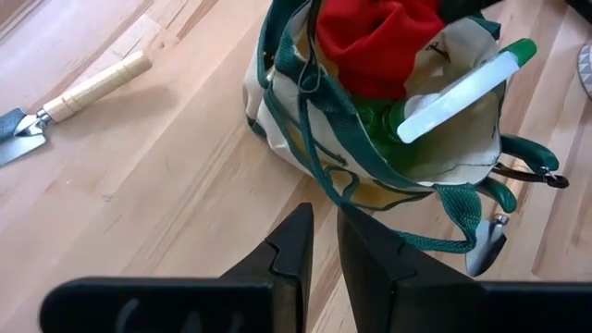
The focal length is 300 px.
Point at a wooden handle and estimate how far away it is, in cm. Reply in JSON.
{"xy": [83, 95], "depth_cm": 25.1}
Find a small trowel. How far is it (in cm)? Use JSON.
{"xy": [23, 126], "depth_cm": 24.4}
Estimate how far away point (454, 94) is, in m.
0.186
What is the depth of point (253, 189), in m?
0.293
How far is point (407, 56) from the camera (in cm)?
19.4
